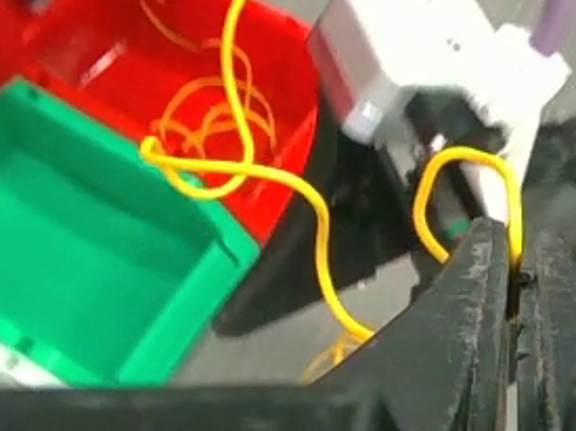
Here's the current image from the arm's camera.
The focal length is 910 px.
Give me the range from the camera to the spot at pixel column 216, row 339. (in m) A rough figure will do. 0.57 m.
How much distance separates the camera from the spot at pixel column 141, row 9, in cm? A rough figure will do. 64 cm.
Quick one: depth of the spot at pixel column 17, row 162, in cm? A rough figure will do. 62 cm.
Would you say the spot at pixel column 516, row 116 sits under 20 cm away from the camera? No.
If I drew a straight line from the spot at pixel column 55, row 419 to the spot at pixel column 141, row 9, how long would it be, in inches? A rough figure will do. 25 in.
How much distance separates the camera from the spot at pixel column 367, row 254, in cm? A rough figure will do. 35 cm.
